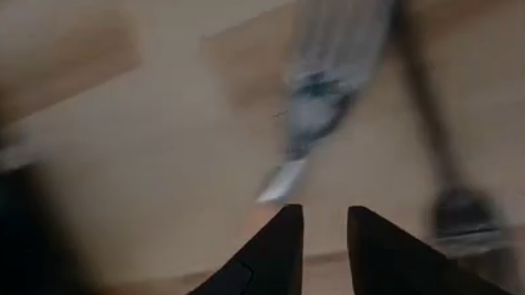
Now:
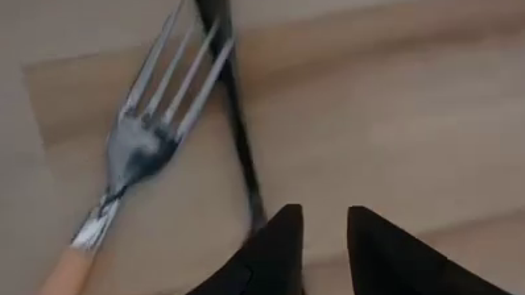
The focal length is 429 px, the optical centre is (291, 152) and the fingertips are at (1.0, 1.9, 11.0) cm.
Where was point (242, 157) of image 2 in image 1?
[422, 109]
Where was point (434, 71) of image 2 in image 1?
out of view
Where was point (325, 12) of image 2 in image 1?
out of view
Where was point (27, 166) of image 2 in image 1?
[219, 131]
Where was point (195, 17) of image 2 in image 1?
out of view
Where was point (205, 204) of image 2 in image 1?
[388, 161]
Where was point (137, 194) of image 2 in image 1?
[319, 152]
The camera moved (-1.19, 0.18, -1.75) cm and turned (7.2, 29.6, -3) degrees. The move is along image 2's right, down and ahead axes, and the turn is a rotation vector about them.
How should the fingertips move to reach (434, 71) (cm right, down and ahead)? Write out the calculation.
Match in image 1: out of view, so can't triangulate
Depth by eye ≈ 16.4 cm
Right of the camera = (x − centre x) × depth / focal length = (434 − 291) × 16.4 / 429 = 5.5 cm
Down from the camera = (y − centre y) × depth / focal length = (71 − 152) × 16.4 / 429 = -3.1 cm
Offset = (right, down, depth) − fingertips = (5.5, -3.1, 16.4) − (1.0, 1.9, 11.0) = (4.5, -5.0, 5.4) cm
Between the fingers? no
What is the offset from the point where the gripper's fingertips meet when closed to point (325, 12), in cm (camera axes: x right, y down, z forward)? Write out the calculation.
Match in image 1: out of view, so can't triangulate
Depth by eye ≈ 15.2 cm
Right of the camera = (x − centre x) × depth / focal length = (325 − 291) × 15.2 / 429 = 1.2 cm
Down from the camera = (y − centre y) × depth / focal length = (12 − 152) × 15.2 / 429 = -5.0 cm
Offset = (right, down, depth) − fingertips = (1.2, -5.0, 15.2) − (1.0, 1.9, 11.0) = (0.2, -6.9, 4.2) cm
Between the fingers? no
